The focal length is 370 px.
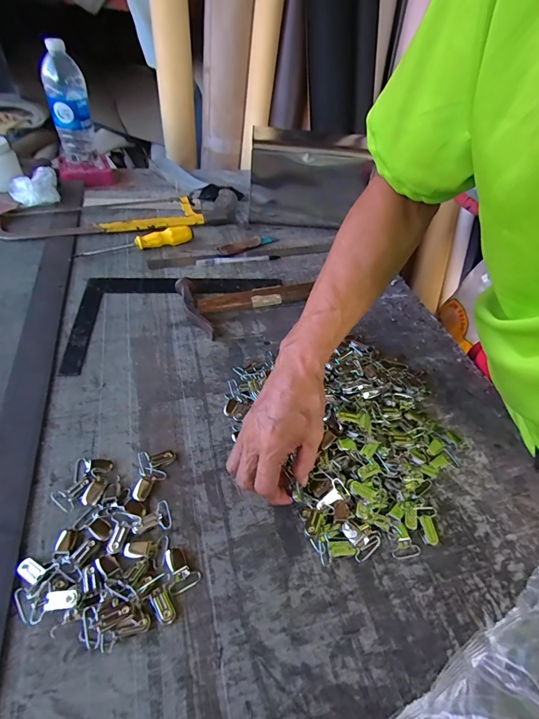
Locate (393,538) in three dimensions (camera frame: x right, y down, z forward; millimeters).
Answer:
(117, 169, 352)

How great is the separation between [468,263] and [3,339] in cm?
189.0

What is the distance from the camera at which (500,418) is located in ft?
1.56

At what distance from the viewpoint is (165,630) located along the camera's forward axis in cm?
29.0

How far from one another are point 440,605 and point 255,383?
281 millimetres

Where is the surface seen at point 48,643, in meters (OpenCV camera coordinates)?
(-0.165, 0.213, 0.280)

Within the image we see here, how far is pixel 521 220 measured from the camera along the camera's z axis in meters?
0.25

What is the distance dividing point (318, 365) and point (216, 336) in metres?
0.23

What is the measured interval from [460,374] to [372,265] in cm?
25.9

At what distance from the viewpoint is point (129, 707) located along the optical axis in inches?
10.21

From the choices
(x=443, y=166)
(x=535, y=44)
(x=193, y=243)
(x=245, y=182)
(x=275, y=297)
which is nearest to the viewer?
(x=535, y=44)

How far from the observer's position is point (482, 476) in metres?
0.41

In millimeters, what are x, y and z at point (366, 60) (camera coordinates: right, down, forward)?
(337, -1038, 1296)

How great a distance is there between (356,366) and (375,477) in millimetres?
142

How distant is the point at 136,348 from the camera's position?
1.664 feet

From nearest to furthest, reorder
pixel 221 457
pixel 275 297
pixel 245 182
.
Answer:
pixel 221 457 → pixel 275 297 → pixel 245 182

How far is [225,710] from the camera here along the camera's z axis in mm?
263

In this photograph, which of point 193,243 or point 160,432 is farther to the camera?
point 193,243

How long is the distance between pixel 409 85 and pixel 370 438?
0.32m

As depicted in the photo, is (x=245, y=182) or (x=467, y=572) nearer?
(x=467, y=572)

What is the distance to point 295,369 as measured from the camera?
1.127 feet

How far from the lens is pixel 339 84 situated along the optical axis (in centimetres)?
130.8

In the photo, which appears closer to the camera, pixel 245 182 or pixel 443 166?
pixel 443 166
